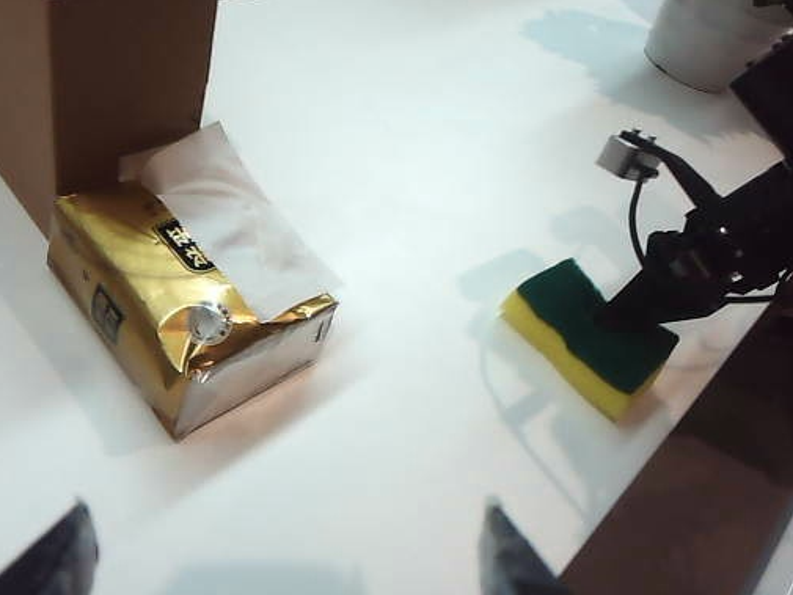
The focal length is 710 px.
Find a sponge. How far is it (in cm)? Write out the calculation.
Pixel: (589, 335)
Opposite edges: (524, 281), (650, 384)
Size in the image = √((650 - 524)² + (384 - 281)²) = 163 px
Actual size ≈ 10.4 cm
Depth = focal length × actual size / size in the image = 710 × 10.4 / 163 = 45.3 cm
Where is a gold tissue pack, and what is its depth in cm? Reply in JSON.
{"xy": [190, 322], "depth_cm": 35.1}
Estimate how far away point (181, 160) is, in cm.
41.5
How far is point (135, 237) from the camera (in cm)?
37.5
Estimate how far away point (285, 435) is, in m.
0.392
